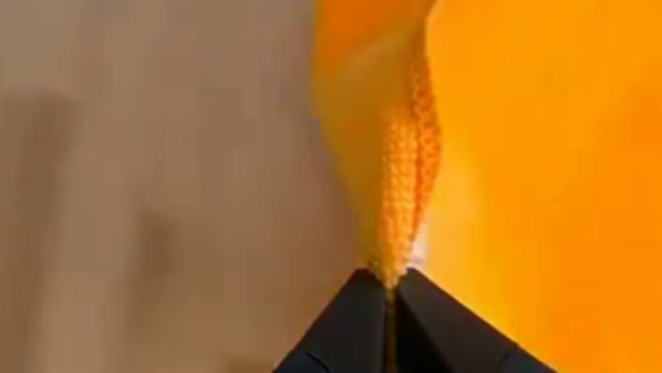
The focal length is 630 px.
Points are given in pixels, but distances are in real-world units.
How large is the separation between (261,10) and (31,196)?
144 millimetres

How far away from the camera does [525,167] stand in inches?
9.12

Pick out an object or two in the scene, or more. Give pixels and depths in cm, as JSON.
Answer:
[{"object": "stitched hem", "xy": [402, 207], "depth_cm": 10.8}]

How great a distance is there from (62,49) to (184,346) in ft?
0.533

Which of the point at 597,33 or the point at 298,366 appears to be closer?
the point at 298,366

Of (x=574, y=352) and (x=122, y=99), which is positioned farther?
(x=122, y=99)

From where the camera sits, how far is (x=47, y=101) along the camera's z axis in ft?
1.015

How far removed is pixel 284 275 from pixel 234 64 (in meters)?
0.107

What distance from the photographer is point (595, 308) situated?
23.8cm

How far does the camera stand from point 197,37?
31.4cm

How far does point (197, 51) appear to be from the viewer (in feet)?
1.023

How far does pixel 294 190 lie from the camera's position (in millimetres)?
291

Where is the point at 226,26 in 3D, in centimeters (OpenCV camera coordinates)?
(-5.2, -8.0, 31.4)

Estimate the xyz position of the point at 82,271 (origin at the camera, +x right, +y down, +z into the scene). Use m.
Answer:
(-0.115, 0.039, 0.288)

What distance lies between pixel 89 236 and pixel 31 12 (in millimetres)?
125

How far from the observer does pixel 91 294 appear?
28.5cm

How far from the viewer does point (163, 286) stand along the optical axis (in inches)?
11.18

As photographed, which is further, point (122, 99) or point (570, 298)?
point (122, 99)
